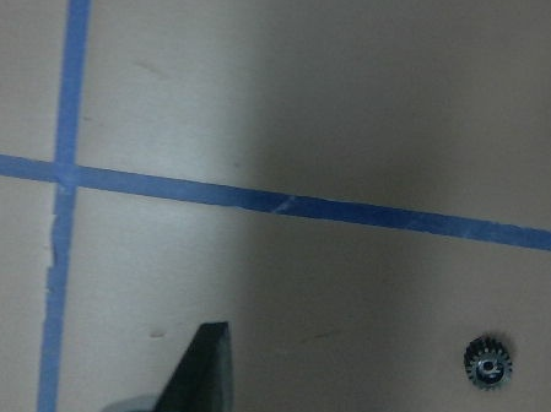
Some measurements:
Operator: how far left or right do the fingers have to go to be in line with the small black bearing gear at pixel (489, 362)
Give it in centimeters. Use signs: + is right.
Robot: +5.1
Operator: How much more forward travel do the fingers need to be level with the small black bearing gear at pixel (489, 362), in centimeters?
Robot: 10.8
